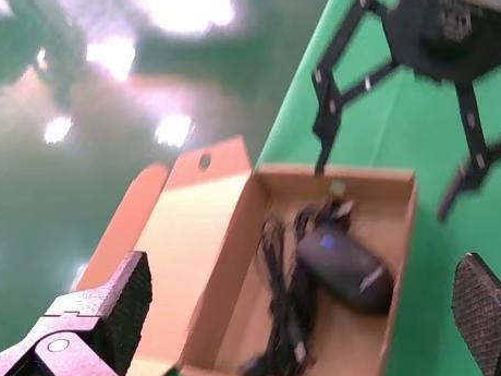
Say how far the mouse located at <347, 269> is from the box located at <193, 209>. Approx. 23.4 cm.
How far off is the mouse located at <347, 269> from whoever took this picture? Approx. 45.0 cm.
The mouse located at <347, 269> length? Approx. 10.5 cm.
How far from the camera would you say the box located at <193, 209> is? Approx. 59.4 cm.
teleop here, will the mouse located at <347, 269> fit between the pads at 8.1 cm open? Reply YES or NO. YES.
